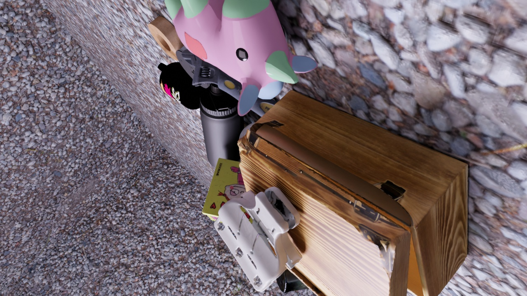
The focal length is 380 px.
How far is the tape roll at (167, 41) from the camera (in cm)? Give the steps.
Edges: (151, 21), (177, 59)
True span parallel to the image plane ≈ 9.9 cm
Span in pixels = sqrt((177 - 151)^2 + (59 - 21)^2) = 46 px
Depth = focal length * true span / span in pixels = 380 * 9.9 / 46 = 81.8 cm
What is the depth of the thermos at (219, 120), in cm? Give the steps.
Edges: (216, 86), (228, 159)
True span parallel to the image plane ≈ 15.2 cm
Span in pixels = sqrt((228 - 216)^2 + (159 - 86)^2) = 74 px
Depth = focal length * true span / span in pixels = 380 * 15.2 / 74 = 78.1 cm
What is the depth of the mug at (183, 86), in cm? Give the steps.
Edges: (158, 65), (199, 106)
True span parallel to the image plane ≈ 13.3 cm
Span in pixels = sqrt((199 - 158)^2 + (106 - 65)^2) = 58 px
Depth = focal length * true span / span in pixels = 380 * 13.3 / 58 = 87.1 cm
